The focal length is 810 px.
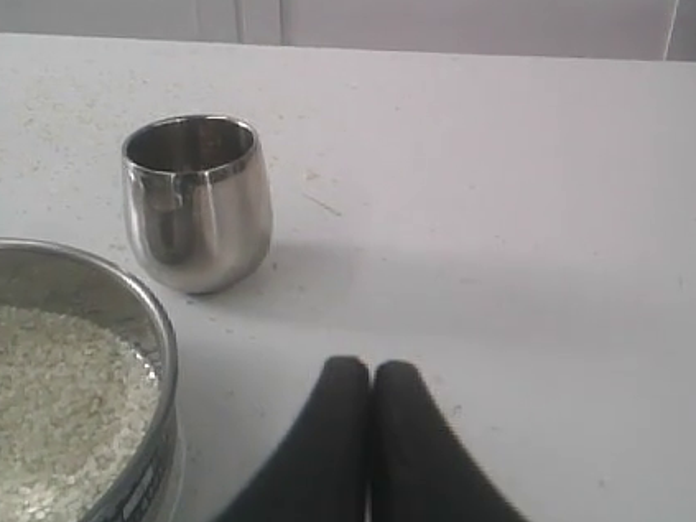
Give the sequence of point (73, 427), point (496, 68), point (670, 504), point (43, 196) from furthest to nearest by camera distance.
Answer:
1. point (496, 68)
2. point (43, 196)
3. point (73, 427)
4. point (670, 504)

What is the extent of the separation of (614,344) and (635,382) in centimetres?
2.5

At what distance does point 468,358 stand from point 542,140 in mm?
236

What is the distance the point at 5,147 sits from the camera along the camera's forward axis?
0.567 meters

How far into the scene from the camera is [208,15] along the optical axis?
109.0 cm

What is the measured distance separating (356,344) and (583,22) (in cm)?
80.6

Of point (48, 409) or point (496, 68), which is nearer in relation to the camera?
point (48, 409)

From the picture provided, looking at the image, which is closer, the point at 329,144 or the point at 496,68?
the point at 329,144

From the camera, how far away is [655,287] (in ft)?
1.380

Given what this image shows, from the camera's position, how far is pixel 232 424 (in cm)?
35.1

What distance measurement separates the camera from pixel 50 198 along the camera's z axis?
50.9cm

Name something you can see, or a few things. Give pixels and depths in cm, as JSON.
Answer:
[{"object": "cup", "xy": [194, 203], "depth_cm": 38.5}]

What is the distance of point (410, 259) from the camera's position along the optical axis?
17.58 inches

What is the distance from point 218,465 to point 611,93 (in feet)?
1.465

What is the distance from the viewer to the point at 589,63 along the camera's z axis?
67.9cm

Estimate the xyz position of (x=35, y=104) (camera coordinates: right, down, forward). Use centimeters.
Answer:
(-23.9, -12.0, 62.5)

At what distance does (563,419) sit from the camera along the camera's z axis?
348 millimetres

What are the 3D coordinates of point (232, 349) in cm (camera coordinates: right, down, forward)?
(-5.4, 4.2, 39.0)
